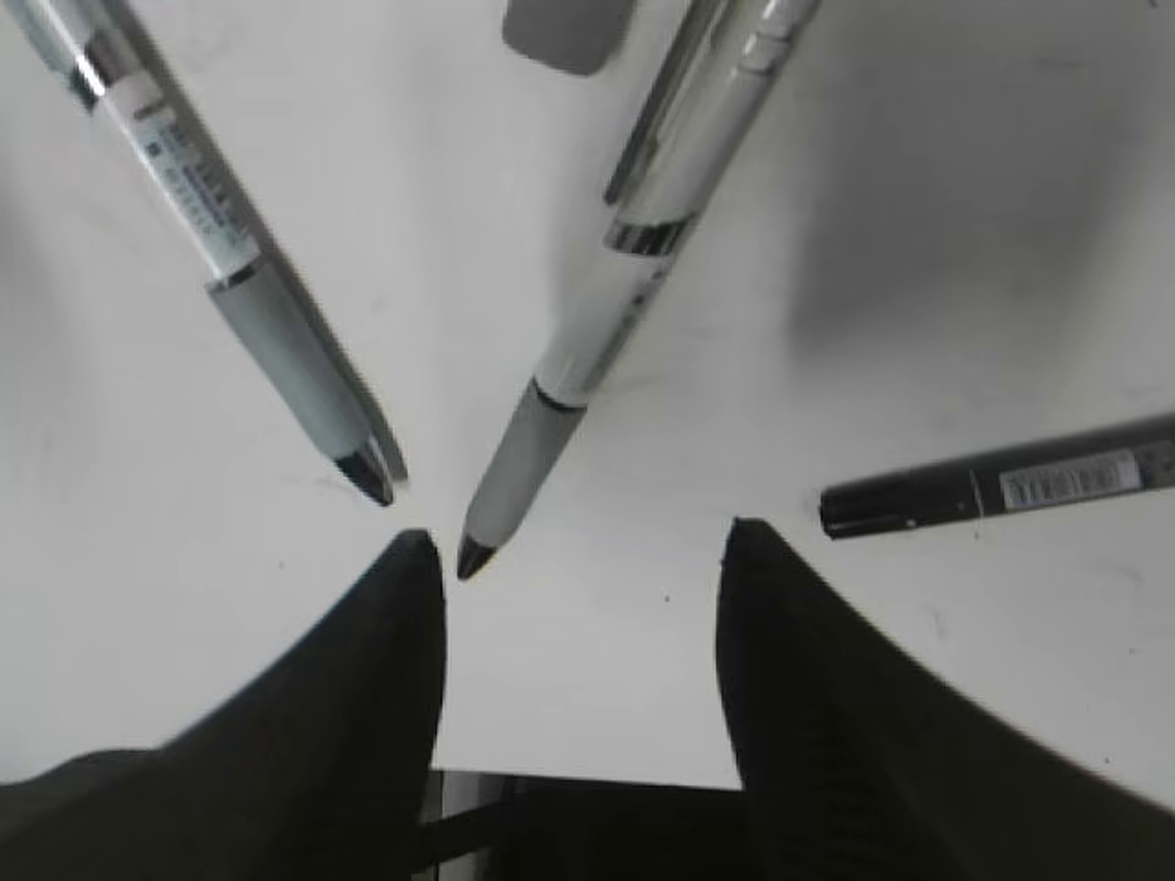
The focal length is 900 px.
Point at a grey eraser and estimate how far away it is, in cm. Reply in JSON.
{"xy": [566, 28], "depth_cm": 12.0}
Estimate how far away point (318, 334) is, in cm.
16.3
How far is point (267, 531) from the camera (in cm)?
19.5
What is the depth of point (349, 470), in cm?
17.3
